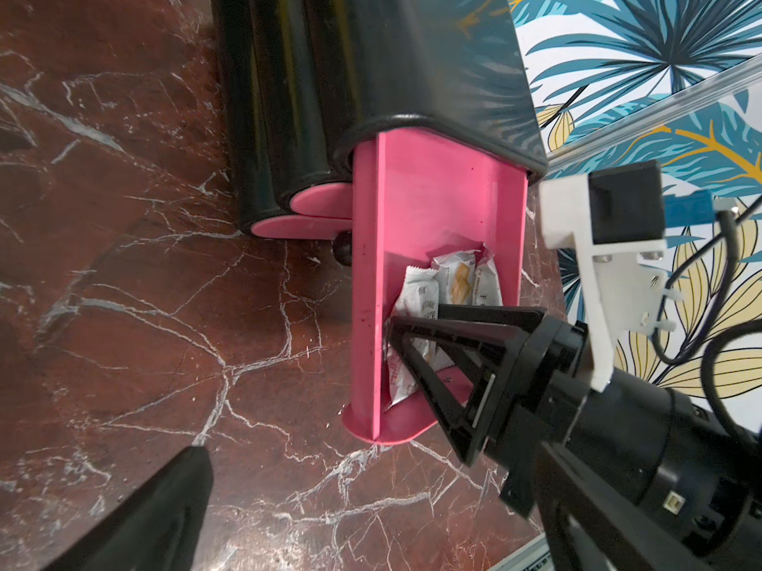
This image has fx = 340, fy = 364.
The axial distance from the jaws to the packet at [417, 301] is five inches.
